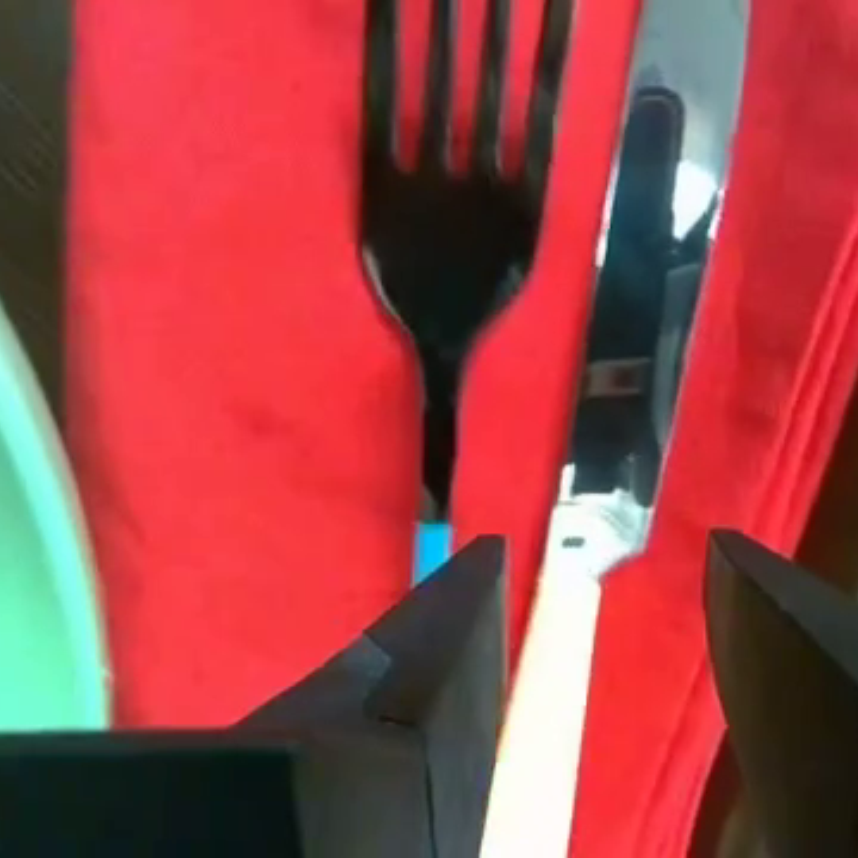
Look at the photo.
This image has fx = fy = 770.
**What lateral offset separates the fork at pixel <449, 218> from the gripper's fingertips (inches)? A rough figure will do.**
1 left

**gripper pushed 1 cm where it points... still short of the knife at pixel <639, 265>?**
Yes

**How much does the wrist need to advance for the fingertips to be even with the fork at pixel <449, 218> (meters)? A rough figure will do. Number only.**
0.02

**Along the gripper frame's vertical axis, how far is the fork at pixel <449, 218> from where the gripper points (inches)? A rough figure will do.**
2 up

